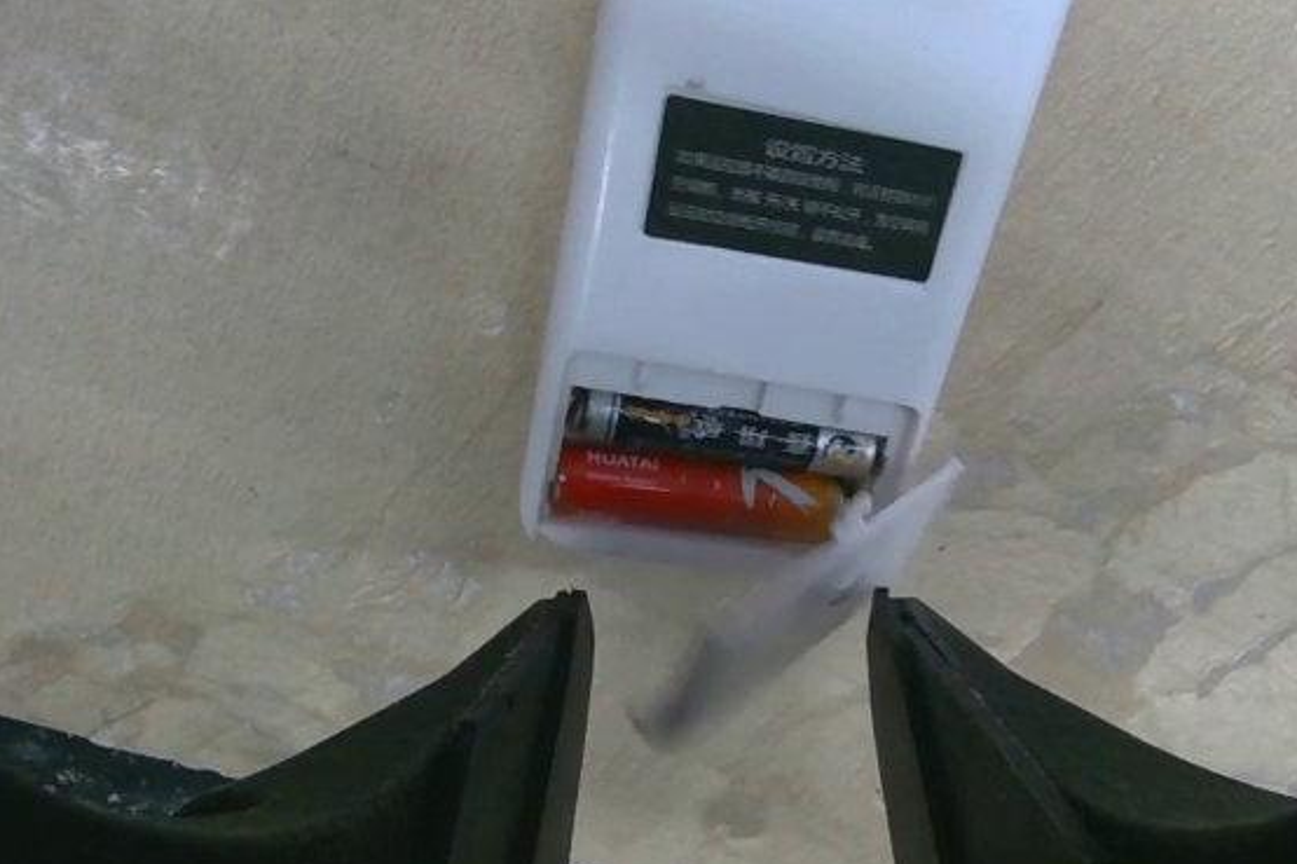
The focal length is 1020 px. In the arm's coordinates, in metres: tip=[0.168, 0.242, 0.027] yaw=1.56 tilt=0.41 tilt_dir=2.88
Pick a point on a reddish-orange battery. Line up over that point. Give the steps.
Reddish-orange battery: pixel (654, 490)
Where the gripper would land: (727, 581)
Offset right in the image ≈ -0.010 m
Offset up in the image ≈ 0.017 m
Image right, in the arm's axes = (cos(yaw), sin(yaw)) = (cos(1.56), sin(1.56)) = (0.011, 1.000)
Image up, in the arm's axes = (-sin(yaw), cos(yaw)) = (-1.000, 0.011)
Move = offset right × image right + offset up × image up = -0.010 × (0.011, 1.000) + 0.017 × (-1.000, 0.011) = (-0.017, -0.010) m
New position = tip + move = (0.168, 0.242) + (-0.017, -0.010) = (0.151, 0.232) m
Length of the move = √((-0.017)² + (-0.010)²) = 0.01972 m
Lined up to begin with (within 0.02 m)? 0.01972 < 0.02, so yes
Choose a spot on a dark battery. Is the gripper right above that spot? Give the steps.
Dark battery: pixel (612, 420)
Where the gripper would land: (727, 581)
Offset right in the image ≈ -0.015 m
Offset up in the image ≈ 0.028 m
Image right, in the arm's axes = (cos(yaw), sin(yaw)) = (cos(1.56), sin(1.56)) = (0.011, 1.000)
Image up, in the arm's axes = (-sin(yaw), cos(yaw)) = (-1.000, 0.011)
Move = offset right × image right + offset up × image up = -0.015 × (0.011, 1.000) + 0.028 × (-1.000, 0.011) = (-0.028, -0.015) m
New position = tip + move = (0.168, 0.242) + (-0.028, -0.015) = (0.140, 0.227) m
Length of the move = √((-0.028)² + (-0.015)²) = 0.032 m
Lined up (within 0.02 m)? 0.032 ≥ 0.02, so no
